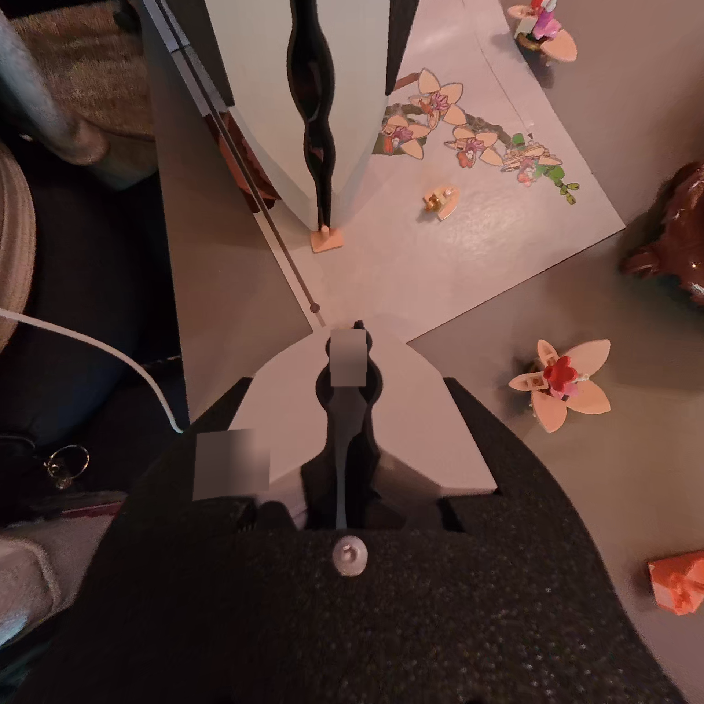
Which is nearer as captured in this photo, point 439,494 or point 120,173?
point 439,494

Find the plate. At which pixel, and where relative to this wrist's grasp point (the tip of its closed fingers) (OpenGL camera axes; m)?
[326,242], offset (-0.012, 0.046, -0.010)

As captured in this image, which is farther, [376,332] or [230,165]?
[230,165]

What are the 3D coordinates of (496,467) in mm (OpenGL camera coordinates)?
(33, -26, -68)

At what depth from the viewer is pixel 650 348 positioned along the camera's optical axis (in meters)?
0.15

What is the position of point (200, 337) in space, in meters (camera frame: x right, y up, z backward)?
(-0.075, 0.007, -0.146)

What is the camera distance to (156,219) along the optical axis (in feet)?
0.85

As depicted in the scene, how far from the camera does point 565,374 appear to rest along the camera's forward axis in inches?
4.87

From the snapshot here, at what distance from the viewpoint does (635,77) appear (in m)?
0.17

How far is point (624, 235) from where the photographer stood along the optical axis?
0.16 m

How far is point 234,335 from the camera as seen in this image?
0.15 meters

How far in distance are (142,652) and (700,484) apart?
23.0cm

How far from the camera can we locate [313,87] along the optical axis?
15.1cm

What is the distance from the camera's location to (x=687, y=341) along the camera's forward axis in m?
0.15

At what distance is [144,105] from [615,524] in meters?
1.41

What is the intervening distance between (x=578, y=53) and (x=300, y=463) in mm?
265

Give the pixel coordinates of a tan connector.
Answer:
(442, 198)

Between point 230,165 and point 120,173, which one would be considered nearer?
point 230,165

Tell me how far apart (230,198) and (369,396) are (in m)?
0.13
